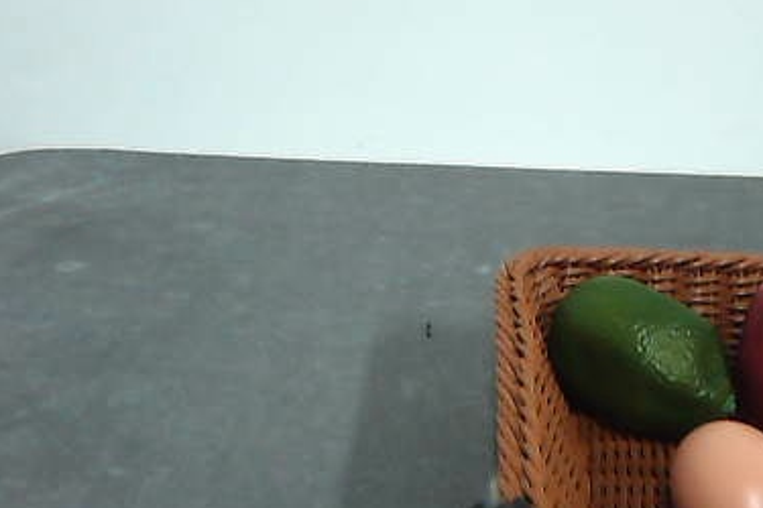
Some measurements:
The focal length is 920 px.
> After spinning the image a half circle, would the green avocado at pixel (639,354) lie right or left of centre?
Left.
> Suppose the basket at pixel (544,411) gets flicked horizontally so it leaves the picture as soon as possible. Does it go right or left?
Right.
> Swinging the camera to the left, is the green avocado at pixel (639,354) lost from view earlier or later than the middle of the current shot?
Earlier.
